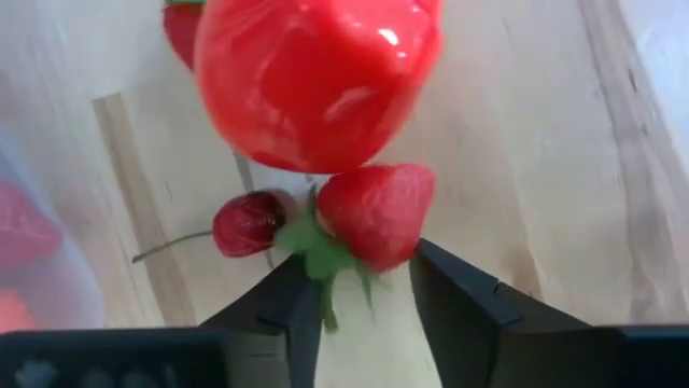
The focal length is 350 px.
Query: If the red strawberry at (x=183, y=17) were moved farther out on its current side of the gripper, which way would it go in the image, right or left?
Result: left
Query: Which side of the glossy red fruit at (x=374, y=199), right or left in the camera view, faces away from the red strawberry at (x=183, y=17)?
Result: right
